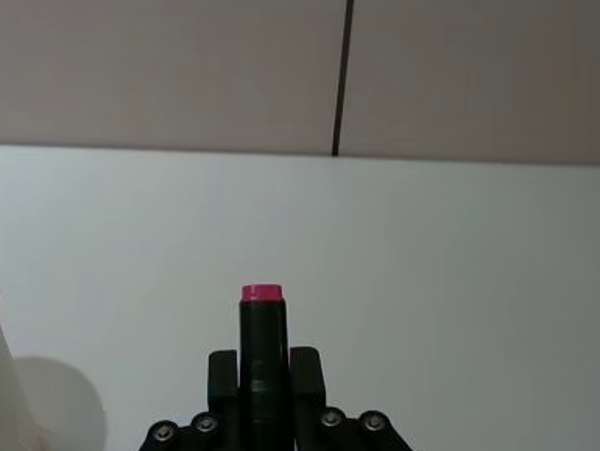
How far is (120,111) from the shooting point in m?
0.386

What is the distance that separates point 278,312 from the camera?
0.164 meters

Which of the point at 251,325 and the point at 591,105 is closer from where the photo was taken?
the point at 251,325

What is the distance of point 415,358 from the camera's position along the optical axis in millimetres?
294

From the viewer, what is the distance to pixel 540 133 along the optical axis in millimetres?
387

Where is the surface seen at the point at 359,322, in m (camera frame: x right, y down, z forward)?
(0.028, 0.046, 0.302)

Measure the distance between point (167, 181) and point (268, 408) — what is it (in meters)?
0.220

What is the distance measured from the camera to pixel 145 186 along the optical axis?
348 mm

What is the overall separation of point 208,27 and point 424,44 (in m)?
0.120

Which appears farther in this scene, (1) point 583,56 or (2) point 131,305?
(1) point 583,56

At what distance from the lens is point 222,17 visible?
0.329 m

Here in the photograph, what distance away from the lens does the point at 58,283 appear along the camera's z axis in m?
0.307

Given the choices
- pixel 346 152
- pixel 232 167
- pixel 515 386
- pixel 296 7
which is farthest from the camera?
pixel 346 152

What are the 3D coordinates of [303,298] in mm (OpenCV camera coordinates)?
(1, 36, 308)

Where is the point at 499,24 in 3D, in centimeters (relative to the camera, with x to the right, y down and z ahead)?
(10.5, -10.7, 32.7)

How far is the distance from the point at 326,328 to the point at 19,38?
242 mm

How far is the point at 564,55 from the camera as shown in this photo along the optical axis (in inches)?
13.44

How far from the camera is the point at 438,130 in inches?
15.27

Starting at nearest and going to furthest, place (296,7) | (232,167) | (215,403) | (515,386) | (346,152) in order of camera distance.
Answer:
(215,403) → (515,386) → (296,7) → (232,167) → (346,152)

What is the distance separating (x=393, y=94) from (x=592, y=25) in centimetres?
10.9

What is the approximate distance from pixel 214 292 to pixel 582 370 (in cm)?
17.5
